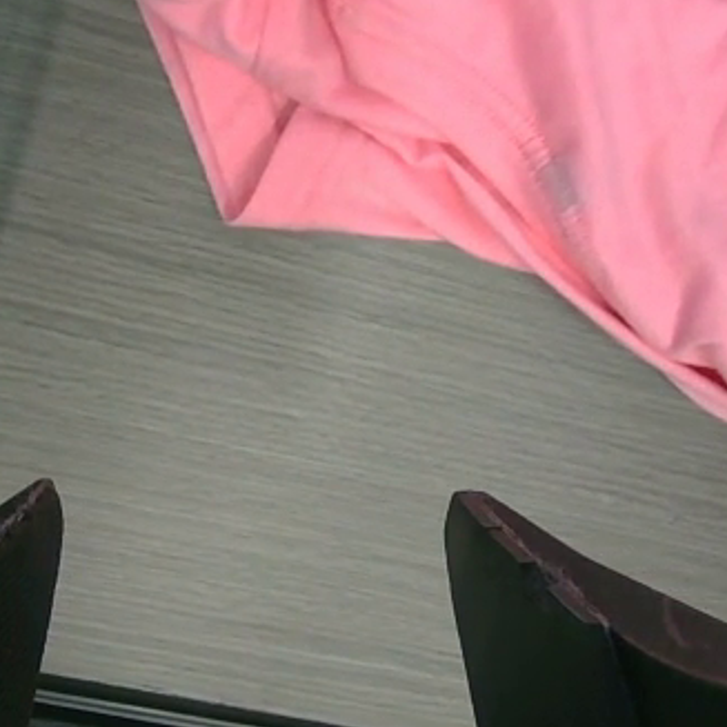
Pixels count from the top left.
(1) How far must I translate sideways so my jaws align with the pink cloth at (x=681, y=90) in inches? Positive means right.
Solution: 5.1
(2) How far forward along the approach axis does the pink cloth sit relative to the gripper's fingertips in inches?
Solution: 6.4
